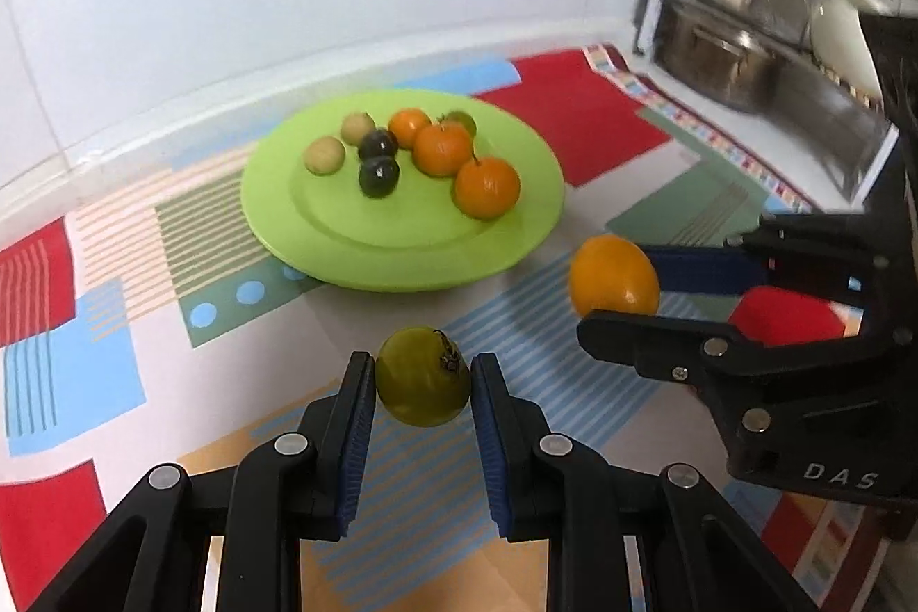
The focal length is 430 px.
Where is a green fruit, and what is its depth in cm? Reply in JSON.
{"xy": [422, 376], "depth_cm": 11.1}
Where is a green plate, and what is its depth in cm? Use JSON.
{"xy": [358, 251], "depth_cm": 23.9}
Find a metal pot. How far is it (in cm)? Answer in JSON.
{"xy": [716, 60], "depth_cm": 42.0}
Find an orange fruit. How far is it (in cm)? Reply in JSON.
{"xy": [613, 275], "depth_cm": 13.0}
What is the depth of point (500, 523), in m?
0.073
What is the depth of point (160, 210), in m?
0.271
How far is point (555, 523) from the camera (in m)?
0.065
